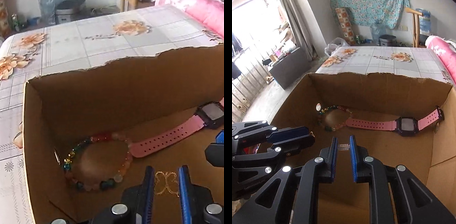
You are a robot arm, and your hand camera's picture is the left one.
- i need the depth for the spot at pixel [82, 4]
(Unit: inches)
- Its depth is about 58.9 in.
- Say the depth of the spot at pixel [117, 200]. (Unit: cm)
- The depth is 20.4 cm.
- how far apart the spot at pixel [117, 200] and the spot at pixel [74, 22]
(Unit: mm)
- Around 524 mm, point to point.
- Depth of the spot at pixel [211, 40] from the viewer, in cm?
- 42.1 cm or so.
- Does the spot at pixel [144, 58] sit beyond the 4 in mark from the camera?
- yes
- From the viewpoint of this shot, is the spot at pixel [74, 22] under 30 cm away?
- no
